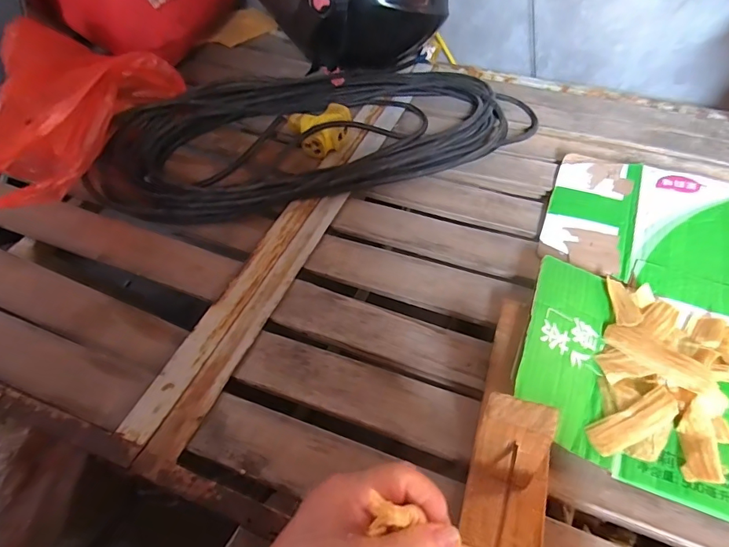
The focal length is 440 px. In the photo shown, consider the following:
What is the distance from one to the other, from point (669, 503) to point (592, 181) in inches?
14.70

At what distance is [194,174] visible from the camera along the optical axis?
651 mm

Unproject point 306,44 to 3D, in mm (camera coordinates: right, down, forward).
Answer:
(-92, -367, 718)

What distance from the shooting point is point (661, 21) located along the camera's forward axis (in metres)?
0.685

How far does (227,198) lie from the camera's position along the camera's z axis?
1.887ft

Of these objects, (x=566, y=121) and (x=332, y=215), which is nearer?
(x=332, y=215)

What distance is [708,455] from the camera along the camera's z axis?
0.335 metres

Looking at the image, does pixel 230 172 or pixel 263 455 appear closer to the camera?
pixel 263 455

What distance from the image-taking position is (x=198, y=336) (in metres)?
0.471

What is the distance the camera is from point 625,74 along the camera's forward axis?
750mm

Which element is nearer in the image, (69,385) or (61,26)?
(69,385)

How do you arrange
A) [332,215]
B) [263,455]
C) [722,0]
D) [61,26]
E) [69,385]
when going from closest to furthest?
[263,455] < [69,385] < [332,215] < [722,0] < [61,26]

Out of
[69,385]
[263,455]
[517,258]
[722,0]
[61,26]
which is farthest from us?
[61,26]

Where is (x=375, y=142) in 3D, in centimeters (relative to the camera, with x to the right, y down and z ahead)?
(1.8, -19.9, 67.5)

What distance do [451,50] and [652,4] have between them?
13.41 inches

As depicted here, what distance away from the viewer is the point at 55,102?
522 millimetres

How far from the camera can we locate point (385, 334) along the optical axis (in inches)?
17.94

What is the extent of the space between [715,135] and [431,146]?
1.407ft

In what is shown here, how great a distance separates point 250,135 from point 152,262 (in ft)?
0.855

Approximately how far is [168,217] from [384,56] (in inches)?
17.34

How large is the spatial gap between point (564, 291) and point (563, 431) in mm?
141

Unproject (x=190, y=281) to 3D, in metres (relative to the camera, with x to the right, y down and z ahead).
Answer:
(-0.206, 0.010, 0.543)

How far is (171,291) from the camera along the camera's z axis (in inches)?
38.23
